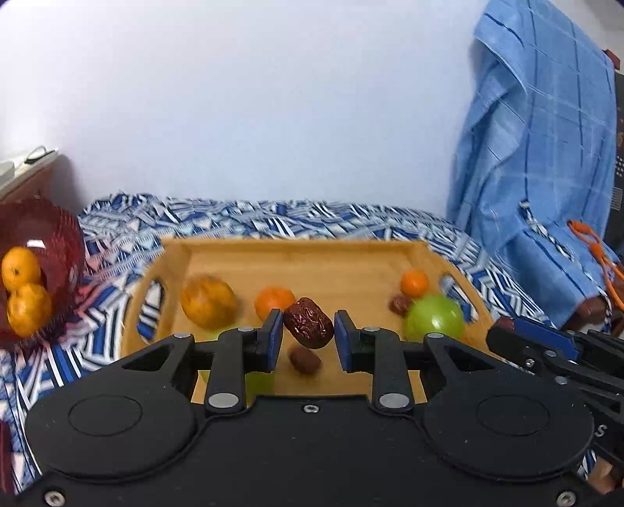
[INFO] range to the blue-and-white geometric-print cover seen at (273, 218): 19.8in
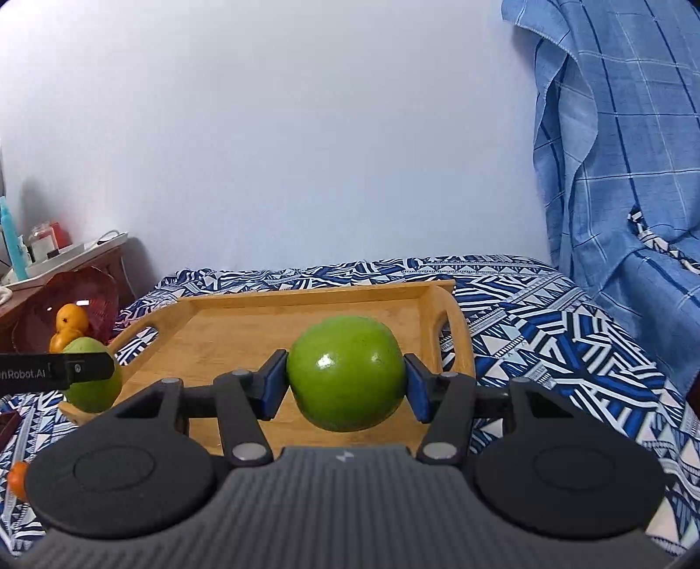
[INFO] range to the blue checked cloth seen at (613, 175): 15.3in
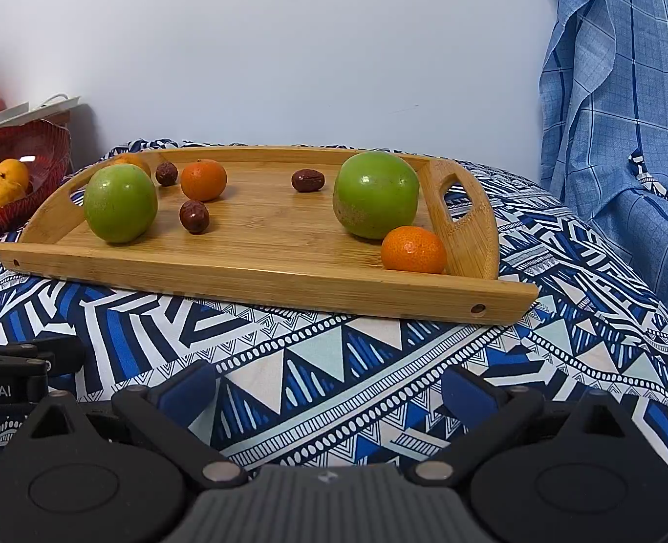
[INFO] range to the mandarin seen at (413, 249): 7.3in
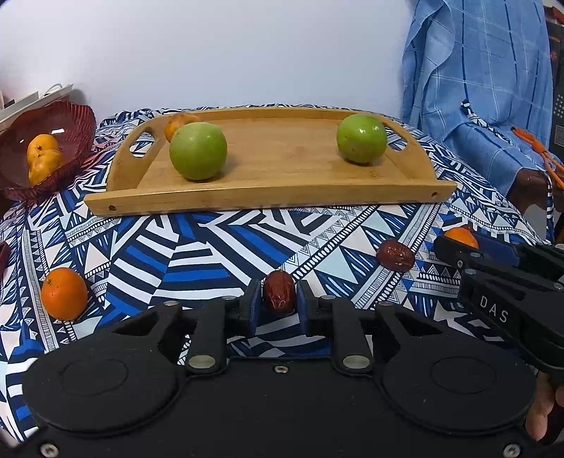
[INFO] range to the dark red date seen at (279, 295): 5.5in
